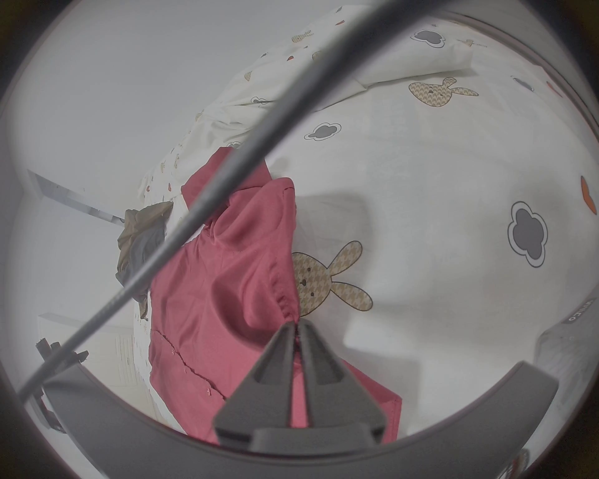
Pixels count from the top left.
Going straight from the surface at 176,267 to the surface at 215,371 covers 8.0 in.
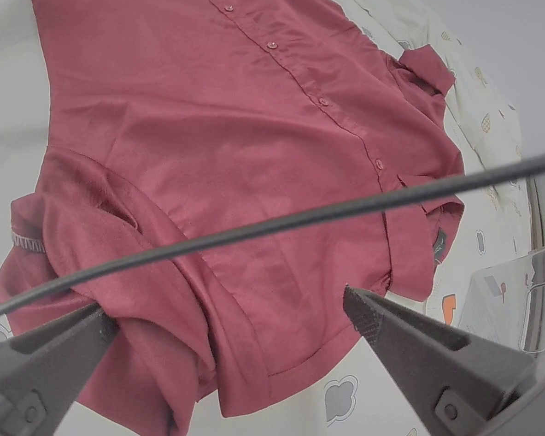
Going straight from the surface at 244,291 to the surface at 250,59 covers 8.8 in.
